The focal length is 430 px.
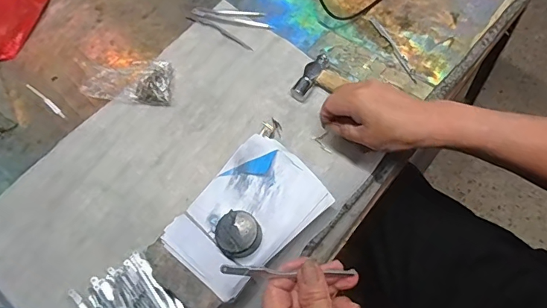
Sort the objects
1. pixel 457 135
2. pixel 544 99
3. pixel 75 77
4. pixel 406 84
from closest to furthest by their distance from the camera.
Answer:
1. pixel 457 135
2. pixel 406 84
3. pixel 75 77
4. pixel 544 99

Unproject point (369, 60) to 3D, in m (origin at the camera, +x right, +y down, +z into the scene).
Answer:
(0.117, -0.112, 0.505)

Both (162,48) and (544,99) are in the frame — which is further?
(544,99)

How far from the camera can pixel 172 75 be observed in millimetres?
526

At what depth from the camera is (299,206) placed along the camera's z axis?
406mm

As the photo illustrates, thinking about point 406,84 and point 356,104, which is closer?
point 356,104

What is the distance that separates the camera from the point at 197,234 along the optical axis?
408mm

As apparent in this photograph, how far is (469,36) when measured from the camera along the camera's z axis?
491mm

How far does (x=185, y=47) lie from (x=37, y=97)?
0.18 m

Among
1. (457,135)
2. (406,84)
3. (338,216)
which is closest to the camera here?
(457,135)

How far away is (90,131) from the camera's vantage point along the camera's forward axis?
51.2 centimetres

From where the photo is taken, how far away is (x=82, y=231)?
467 mm

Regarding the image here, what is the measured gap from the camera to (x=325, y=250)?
427mm

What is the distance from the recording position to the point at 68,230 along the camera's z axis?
47.0cm

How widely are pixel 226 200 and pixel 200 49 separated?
219mm

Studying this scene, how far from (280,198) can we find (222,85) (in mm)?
177

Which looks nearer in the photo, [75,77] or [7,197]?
[7,197]

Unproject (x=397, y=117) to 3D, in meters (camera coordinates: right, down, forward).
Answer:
(0.112, -0.033, 0.373)

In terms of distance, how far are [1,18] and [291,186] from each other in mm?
408

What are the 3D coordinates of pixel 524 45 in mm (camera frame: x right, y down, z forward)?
(659, -286, 1046)

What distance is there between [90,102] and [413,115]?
37.6cm

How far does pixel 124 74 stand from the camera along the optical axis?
0.51m

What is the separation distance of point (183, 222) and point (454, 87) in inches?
12.70
